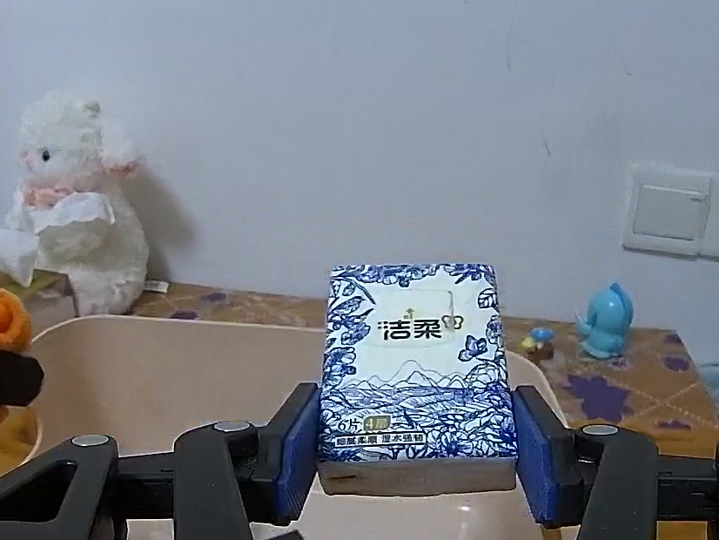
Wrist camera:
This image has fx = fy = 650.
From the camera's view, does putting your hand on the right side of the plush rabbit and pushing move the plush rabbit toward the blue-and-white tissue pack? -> No
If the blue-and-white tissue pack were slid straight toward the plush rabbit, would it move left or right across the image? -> Left
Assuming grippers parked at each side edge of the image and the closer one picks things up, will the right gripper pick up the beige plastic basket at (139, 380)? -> No
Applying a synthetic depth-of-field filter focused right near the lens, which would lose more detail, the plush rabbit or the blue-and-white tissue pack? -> The plush rabbit
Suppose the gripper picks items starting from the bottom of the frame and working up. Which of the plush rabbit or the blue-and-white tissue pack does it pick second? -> The plush rabbit
